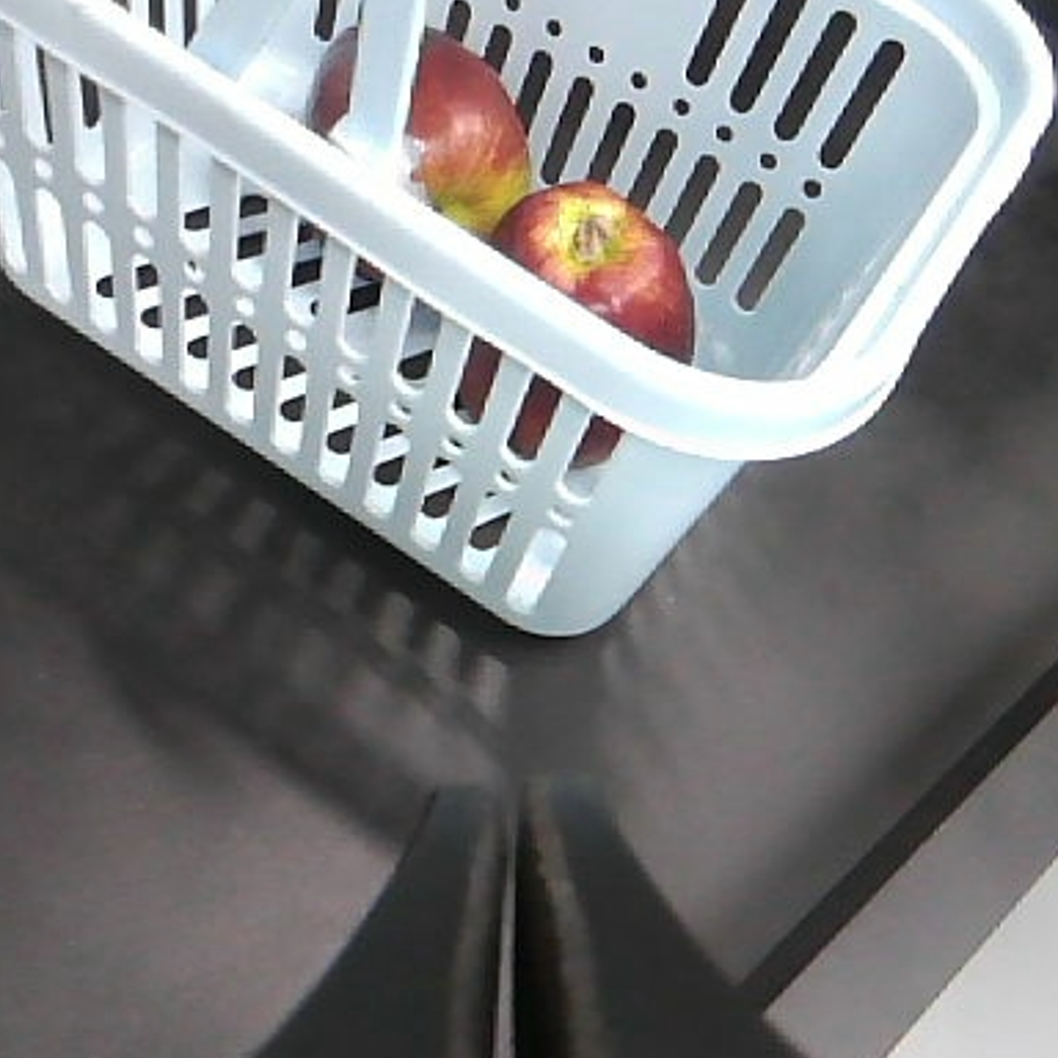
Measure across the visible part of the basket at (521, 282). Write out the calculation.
Real span ≈ 25.8 cm
Edge pixels: (15, 282), (949, 282)
Span in the image = 949 - 15 = 934 px
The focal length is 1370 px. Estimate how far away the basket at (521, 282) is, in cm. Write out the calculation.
Distance from the camera = focal length * real span / span in the image = 1370 * 25.8 / 934 = 37.8 cm
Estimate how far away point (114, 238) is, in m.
0.358
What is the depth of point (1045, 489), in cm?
48.3
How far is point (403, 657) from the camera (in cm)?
38.6
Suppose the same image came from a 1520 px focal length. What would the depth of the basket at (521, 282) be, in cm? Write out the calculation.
Distance from the camera = focal length * real span / span in the image = 1520 * 25.8 / 934 = 42.0 cm
